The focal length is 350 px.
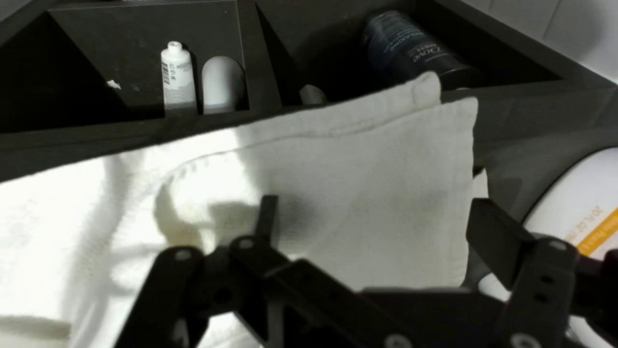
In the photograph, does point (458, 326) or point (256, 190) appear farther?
point (256, 190)

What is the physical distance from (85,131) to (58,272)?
0.073m

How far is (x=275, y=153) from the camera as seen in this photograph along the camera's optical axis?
14.5 cm

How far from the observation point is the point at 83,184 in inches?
5.62

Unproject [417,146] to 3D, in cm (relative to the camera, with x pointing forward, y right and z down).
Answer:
(15.9, 4.8, -1.3)

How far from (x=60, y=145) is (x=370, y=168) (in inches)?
6.00

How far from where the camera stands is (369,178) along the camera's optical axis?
15.9 centimetres

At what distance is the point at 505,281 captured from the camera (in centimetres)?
13.1

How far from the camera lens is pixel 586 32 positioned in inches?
9.63

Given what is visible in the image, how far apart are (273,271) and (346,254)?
0.274 feet

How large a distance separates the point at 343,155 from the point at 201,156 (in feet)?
0.193

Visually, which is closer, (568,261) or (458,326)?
(458,326)

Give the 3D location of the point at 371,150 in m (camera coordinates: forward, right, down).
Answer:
(0.154, 0.027, -0.010)

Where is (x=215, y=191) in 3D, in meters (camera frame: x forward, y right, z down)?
(0.147, -0.039, 0.007)

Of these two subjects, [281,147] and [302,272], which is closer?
[302,272]

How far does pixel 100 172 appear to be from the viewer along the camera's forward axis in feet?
0.465

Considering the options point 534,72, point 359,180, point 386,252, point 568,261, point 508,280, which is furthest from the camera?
point 534,72

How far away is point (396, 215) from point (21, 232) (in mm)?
163

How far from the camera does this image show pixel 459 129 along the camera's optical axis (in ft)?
0.524

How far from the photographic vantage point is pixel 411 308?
90 mm

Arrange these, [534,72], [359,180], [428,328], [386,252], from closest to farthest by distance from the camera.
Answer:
[428,328], [359,180], [386,252], [534,72]

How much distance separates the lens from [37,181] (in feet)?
0.461
